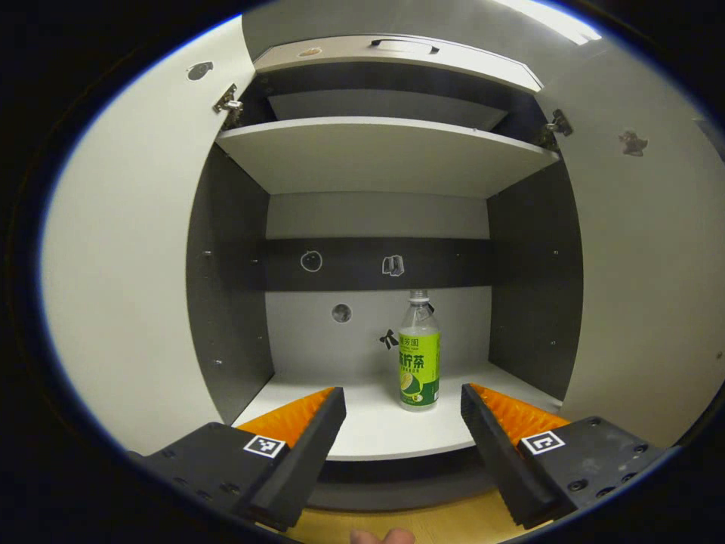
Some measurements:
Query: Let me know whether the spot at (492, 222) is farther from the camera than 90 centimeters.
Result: No
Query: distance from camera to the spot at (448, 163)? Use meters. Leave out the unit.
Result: 0.335
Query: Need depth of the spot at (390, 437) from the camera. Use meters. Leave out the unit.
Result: 0.250
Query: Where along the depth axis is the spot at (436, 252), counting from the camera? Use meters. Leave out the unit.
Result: 0.482
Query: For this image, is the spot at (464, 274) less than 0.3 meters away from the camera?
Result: No
